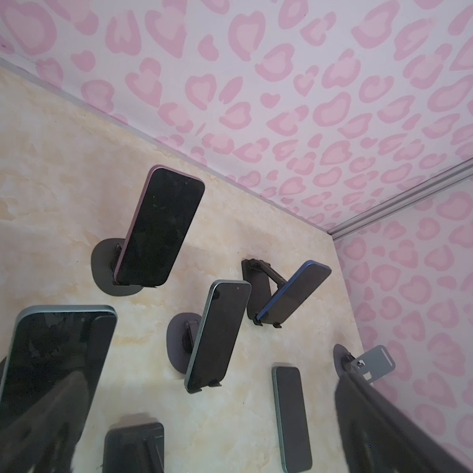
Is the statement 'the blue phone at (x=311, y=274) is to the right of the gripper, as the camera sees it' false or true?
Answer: true
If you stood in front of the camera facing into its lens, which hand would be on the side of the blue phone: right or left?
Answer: left
